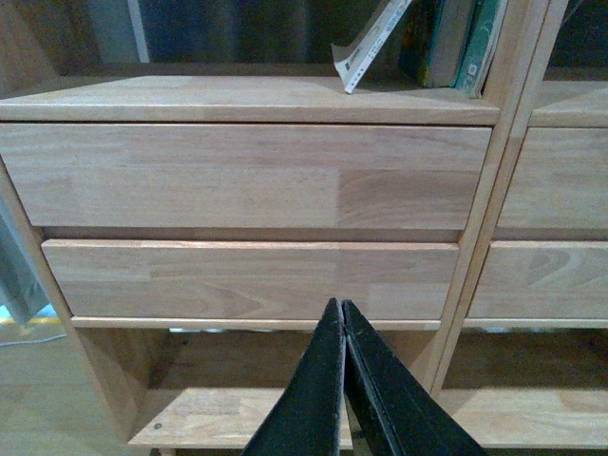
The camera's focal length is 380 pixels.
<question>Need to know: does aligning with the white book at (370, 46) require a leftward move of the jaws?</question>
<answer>no</answer>
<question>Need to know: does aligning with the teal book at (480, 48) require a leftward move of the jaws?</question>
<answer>no</answer>
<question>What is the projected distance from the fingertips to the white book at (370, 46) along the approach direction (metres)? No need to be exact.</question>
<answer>0.40 metres</answer>
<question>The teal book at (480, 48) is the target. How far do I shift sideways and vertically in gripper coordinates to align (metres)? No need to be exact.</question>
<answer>0.19 metres right; 0.04 metres up</answer>
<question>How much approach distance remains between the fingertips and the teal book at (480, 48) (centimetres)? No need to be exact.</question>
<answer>39 centimetres</answer>
